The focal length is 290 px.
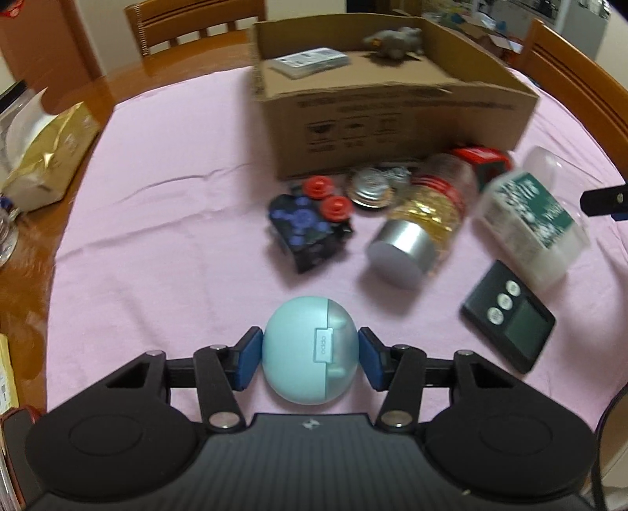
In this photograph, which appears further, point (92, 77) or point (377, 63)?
point (92, 77)

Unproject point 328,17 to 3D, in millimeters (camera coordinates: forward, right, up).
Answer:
(284, 24, 325)

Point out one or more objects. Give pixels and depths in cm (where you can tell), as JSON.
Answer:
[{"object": "open cardboard box", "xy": [393, 122], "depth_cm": 18.7}, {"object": "grey toy animal", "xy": [397, 41], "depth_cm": 27.5}, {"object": "gold foil bag", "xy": [46, 157]}, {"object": "black timer", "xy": [508, 317], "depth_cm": 15.5}, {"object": "pale blue rounded case", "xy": [305, 348], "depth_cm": 13.3}, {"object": "round metal tin", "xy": [371, 191], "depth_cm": 20.1}]

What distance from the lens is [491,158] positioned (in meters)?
0.18

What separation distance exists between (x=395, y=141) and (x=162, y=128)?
0.813 feet

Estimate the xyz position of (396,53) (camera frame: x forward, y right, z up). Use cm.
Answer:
(29.1, 11.0, 26.9)

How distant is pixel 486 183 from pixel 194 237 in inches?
8.61

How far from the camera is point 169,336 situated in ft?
0.55

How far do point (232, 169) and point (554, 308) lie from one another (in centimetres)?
28.3

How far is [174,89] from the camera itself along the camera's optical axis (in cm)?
32.0

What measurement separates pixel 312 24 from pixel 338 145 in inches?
9.76

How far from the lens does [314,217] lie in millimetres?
171

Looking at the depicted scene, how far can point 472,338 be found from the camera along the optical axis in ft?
0.52

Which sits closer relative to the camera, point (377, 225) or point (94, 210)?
point (377, 225)

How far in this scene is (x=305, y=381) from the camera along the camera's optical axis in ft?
0.42

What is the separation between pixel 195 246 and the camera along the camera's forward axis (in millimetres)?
196

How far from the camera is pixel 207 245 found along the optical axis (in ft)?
0.65

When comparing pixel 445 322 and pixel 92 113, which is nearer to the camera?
pixel 445 322
